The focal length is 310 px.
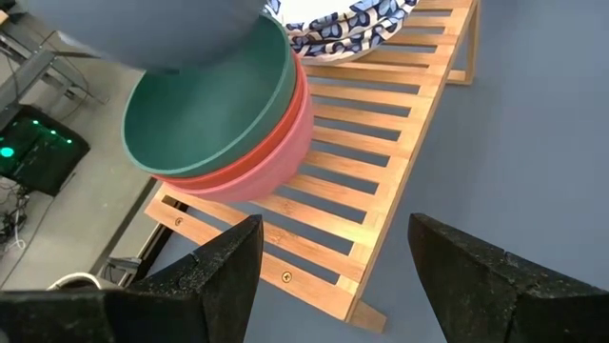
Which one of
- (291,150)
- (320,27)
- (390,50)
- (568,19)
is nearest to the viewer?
(291,150)

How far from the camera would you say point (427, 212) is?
1.334ft

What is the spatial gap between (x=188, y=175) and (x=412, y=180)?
32.6cm

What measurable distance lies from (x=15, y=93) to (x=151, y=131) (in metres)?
3.10

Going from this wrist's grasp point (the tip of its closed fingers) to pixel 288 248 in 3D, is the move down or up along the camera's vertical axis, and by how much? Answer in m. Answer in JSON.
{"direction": "down", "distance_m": 0.043}

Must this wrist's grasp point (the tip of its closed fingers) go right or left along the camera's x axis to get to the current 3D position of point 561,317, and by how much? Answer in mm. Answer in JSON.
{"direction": "right", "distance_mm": 31}

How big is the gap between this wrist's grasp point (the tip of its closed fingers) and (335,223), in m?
0.15

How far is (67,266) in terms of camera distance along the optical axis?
1.85 meters

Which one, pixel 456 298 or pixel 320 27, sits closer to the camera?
pixel 456 298

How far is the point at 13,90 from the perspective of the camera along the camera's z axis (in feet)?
7.80

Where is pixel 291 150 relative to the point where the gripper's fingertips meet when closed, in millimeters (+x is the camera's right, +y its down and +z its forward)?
(-22, -37, 118)

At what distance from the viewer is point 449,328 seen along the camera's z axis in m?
0.08

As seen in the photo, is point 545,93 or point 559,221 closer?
point 559,221

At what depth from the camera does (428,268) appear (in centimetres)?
9.1

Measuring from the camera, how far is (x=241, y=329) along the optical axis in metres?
0.08

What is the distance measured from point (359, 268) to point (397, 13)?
0.723 feet

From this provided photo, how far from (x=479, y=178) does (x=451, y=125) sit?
95 millimetres

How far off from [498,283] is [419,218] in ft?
0.12

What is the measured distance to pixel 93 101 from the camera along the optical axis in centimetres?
276.1

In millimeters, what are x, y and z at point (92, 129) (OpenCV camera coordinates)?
(-1784, -382, 2534)

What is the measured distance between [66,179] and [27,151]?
12.23 inches

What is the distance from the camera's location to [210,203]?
31.2 cm

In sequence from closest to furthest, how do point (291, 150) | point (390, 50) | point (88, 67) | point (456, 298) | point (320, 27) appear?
point (456, 298)
point (291, 150)
point (320, 27)
point (390, 50)
point (88, 67)

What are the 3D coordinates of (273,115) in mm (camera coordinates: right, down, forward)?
(-22, -39, 201)

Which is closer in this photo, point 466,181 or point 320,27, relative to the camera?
point 320,27

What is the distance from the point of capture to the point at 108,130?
245.6 centimetres

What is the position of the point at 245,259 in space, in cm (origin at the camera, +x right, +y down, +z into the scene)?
(-1.7, 2.3, 8.4)
